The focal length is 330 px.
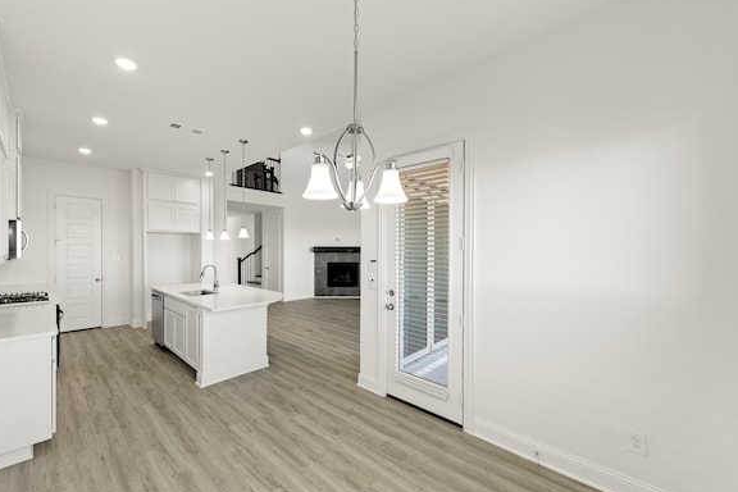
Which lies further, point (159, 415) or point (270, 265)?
point (270, 265)

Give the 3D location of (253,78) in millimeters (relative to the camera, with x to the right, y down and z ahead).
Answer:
(-1002, -1422, 2813)

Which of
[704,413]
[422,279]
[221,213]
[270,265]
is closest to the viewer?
[704,413]

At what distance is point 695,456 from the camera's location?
5.84ft

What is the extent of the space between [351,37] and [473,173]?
1314 millimetres

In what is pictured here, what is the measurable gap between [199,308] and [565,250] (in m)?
3.43

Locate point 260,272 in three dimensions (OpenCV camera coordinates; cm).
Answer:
(-330, 81, 974)

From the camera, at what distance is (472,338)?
8.60 ft

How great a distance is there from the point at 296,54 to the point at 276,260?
7.09 metres

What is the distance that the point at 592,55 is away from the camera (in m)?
2.15

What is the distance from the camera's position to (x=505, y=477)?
2115mm

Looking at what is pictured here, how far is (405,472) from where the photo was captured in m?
2.13

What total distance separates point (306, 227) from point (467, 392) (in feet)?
23.9

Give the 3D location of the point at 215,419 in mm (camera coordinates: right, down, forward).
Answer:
(-1321, 1492, 2704)

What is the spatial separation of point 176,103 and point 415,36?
2.43m

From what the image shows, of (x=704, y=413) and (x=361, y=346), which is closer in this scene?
(x=704, y=413)

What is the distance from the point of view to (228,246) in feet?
31.5

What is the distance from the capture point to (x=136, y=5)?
194cm

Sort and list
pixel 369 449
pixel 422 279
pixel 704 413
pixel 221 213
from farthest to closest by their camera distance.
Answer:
pixel 221 213
pixel 422 279
pixel 369 449
pixel 704 413

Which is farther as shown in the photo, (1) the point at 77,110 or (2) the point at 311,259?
(2) the point at 311,259

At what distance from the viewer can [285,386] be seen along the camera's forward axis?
340cm

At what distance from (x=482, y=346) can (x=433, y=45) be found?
7.37 feet

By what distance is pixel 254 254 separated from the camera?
10.0m
